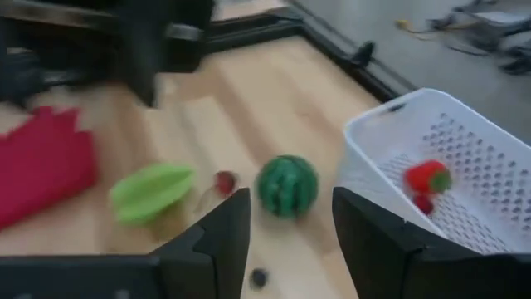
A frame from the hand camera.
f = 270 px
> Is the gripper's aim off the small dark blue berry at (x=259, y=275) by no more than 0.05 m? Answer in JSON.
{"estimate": false}
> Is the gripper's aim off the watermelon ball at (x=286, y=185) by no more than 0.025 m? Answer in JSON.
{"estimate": false}
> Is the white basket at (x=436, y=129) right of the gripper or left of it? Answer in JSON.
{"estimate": "right"}
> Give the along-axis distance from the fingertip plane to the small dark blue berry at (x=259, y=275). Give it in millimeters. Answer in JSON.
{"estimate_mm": 84}
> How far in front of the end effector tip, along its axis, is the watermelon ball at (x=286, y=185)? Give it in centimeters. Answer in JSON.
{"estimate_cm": 11.9}
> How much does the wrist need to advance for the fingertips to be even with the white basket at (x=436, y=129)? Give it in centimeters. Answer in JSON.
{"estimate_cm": 20.8}
